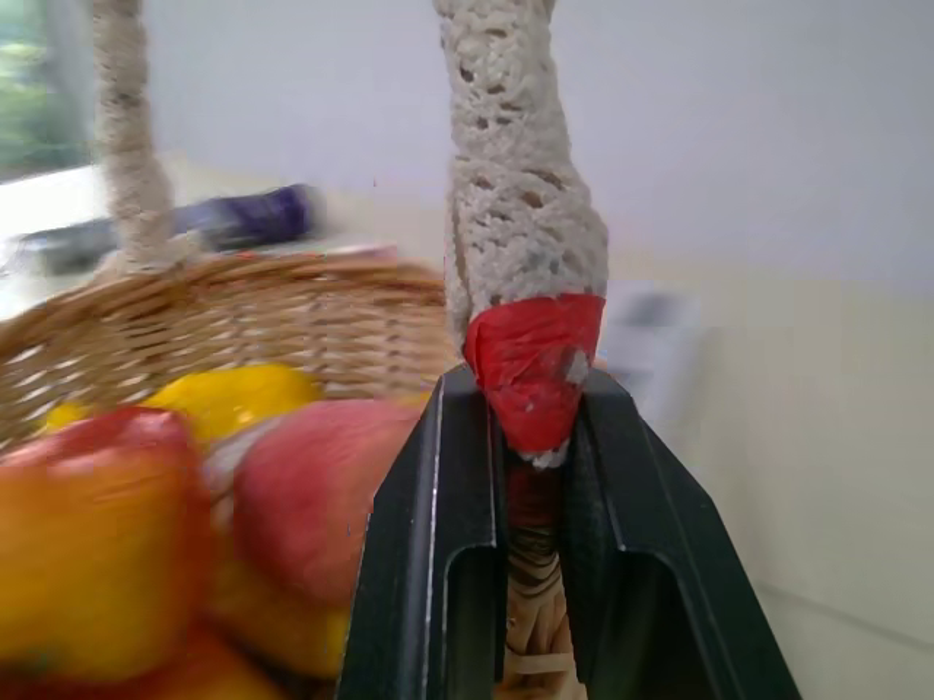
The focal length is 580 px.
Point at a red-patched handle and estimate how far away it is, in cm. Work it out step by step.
Pixel: (529, 366)
Edge pixels: (508, 441), (541, 297)
Size in pixels = sqrt((541 - 508)^2 + (441 - 297)^2) = 148 px
Actual size ≈ 1.7 cm
Distance = focal length * actual size / size in pixels = 580 * 1.7 / 148 = 6.7 cm
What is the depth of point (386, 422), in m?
0.149
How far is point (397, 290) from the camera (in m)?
0.242
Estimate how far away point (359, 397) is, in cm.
25.0
